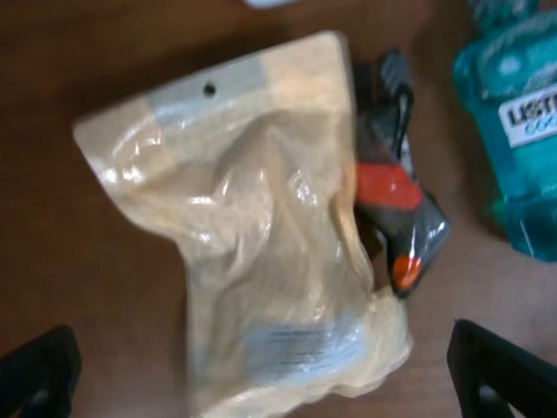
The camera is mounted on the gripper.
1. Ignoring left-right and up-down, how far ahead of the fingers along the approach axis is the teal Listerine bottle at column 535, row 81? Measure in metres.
0.144
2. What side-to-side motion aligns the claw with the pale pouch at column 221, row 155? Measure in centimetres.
left by 2.7
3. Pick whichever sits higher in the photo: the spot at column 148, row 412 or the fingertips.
the fingertips
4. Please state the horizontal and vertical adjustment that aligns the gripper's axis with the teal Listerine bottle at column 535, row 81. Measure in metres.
right by 0.148 and up by 0.045
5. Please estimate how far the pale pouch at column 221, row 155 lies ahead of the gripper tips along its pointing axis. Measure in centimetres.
15.2
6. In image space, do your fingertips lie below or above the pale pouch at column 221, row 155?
below
